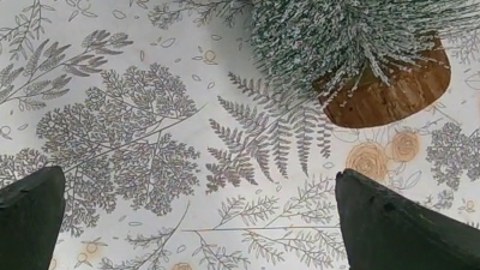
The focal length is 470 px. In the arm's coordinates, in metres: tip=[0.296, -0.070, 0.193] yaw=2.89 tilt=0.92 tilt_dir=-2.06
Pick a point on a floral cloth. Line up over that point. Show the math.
Floral cloth: at (18, 23)
Where the gripper would land: (122, 148)
Gap right in the picture ≈ -0.069 m
Gap up in the picture ≈ 0.080 m
Picture right, in the arm's axes = (cos(yaw), sin(yaw)) = (cos(2.89), sin(2.89)) = (-0.969, 0.249)
Picture up, in the arm's axes = (-sin(yaw), cos(yaw)) = (-0.249, -0.969)
Move = gap right × picture right + gap up × picture up = -0.069 × (-0.969, 0.249) + 0.080 × (-0.249, -0.969) = (0.047, -0.095) m
Goal = tip + move = (0.296, -0.070) + (0.047, -0.095) = (0.343, -0.165) m
Distance to move = √(0.047² + (-0.095)²) = 0.106 m
Already lined up (within 0.02 m)? 0.106 ≥ 0.02, so no
